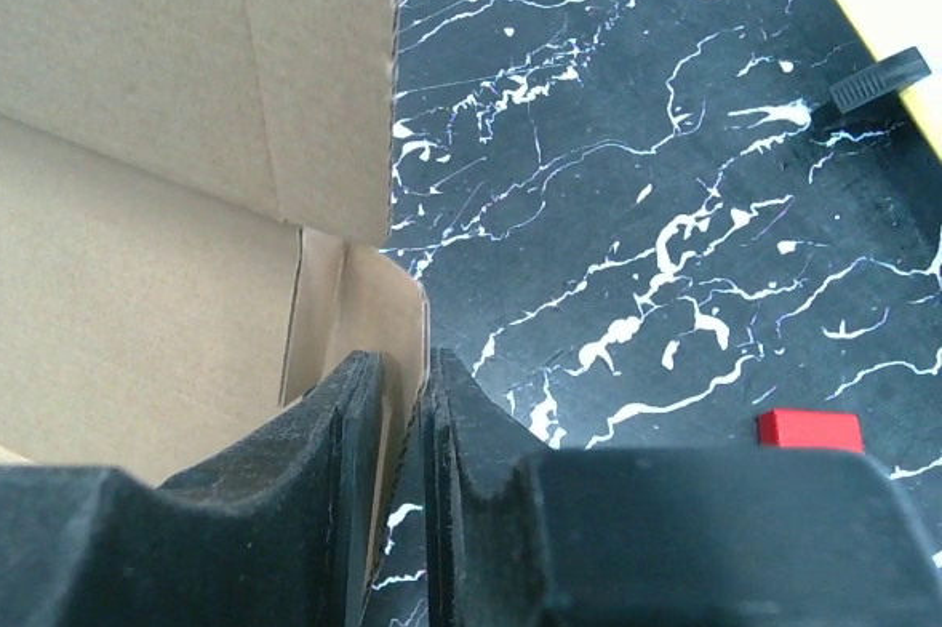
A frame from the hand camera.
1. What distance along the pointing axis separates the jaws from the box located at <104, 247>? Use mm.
67 mm along the approach axis.
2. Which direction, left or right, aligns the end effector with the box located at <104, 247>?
left
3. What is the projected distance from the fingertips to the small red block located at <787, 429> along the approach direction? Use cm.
The small red block located at <787, 429>: 1.5 cm.
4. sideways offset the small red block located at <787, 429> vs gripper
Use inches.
It's 5.1 in right.
